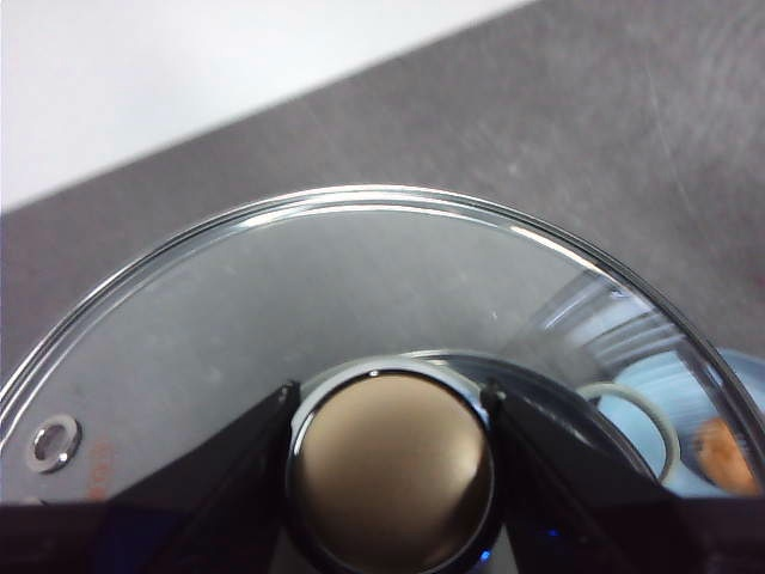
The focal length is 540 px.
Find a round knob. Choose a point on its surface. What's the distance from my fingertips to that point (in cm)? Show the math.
Where the fingertips would meet: pixel (391, 397), depth ≈ 13.3 cm
Round knob: pixel (395, 475), depth ≈ 10.1 cm
Ahead = object depth − fingertip depth = 10.1 − 13.3 = -3.2 cm
Right of the fingertips ≈ 0.1 cm
Down from the fingertips ≈ 0.8 cm
Distance = √(ahead² + right² + down²) = √((-3.2)² + 0.1² + 0.8²) = 3.3 cm
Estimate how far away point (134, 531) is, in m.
0.061
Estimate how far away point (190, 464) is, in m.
0.090
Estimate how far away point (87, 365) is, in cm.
19.4
